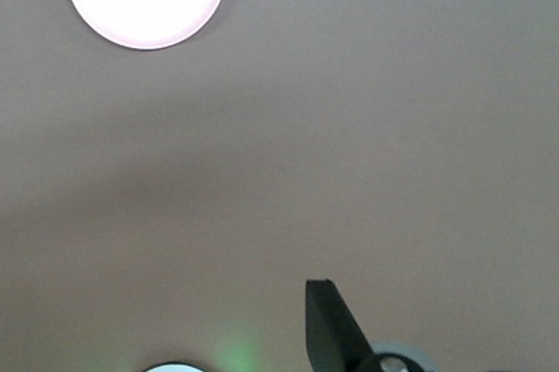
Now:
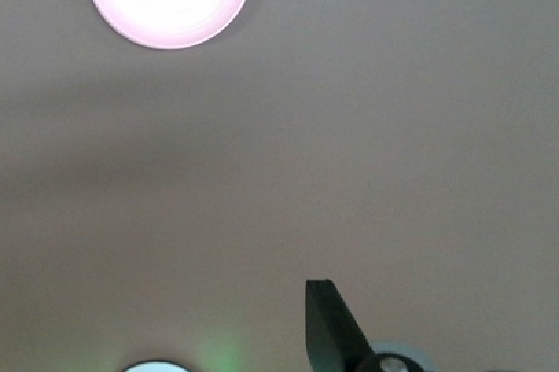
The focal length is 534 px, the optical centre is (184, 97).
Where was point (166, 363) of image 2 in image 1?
[181, 364]
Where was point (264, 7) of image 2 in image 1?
[243, 0]
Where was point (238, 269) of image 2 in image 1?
[243, 264]
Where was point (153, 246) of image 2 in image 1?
[156, 247]
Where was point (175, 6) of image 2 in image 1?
[155, 7]
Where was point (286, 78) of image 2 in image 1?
[271, 69]
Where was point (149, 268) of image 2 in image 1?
[154, 270]
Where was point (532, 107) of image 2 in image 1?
[521, 76]
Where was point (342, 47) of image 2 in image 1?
[324, 32]
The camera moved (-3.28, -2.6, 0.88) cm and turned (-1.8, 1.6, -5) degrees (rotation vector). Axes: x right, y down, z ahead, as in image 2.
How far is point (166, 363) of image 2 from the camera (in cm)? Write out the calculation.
Match in image 1: (181, 364)
Lens distortion: small
Without the rotation = (181, 364) rotated by (1.8, -1.6, 5) degrees = (144, 342)
Shift in x = 144 - 166 = -22 px
Pixels from centre = 144 - 184 = -40 px
Depth = (focal length · move right - pixels from centre · move ahead) / shift = (534 · (-3.28) - (-40) · 0.88) / (-22) = (-1751.52 - (-35.2)) / (-22) = -1716.32 / (-22) = 78.0 cm
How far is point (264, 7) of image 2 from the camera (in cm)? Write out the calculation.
Match in image 1: (243, 0)
Lens distortion: small
Without the rotation = (243, 0) rotated by (1.8, -1.6, 5) degrees = (237, -12)
Shift in x = 237 - 264 = -27 px
Pixels from centre = 237 - 184 = 53 px
Depth = (focal length · move right - pixels from centre · move ahead) / shift = (534 · (-3.28) - 53 · 0.88) / (-27) = (-1751.52 - 46.64) / (-27) = -1798.16 / (-27) = 66.6 cm
